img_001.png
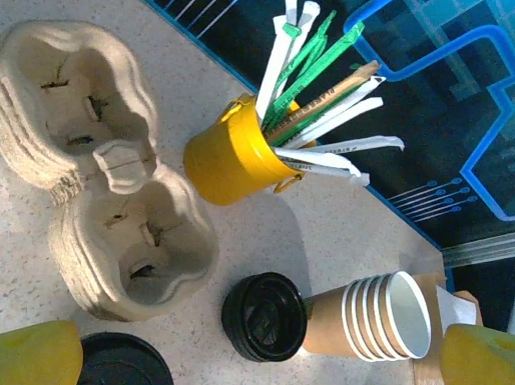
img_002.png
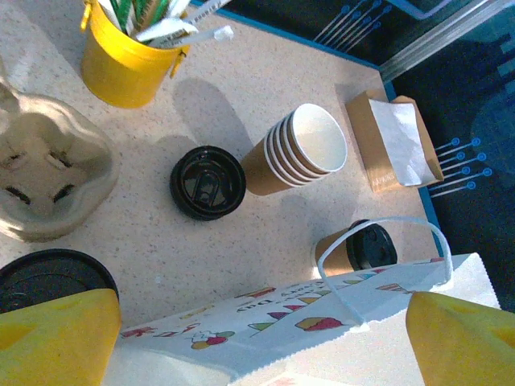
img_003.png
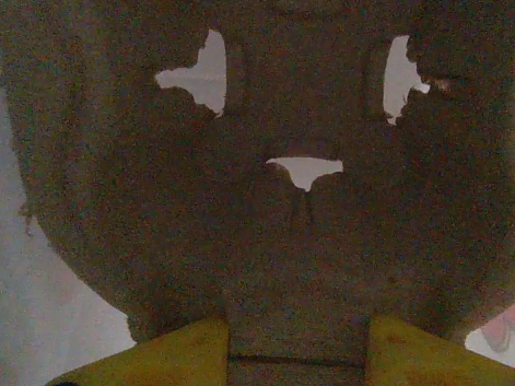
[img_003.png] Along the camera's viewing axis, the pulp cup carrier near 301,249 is 9.4 centimetres out.
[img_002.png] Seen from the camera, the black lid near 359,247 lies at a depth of 41.3 centimetres.
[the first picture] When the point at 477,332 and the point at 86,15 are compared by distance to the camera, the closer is the point at 477,332.
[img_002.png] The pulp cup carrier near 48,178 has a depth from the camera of 28.0 centimetres.
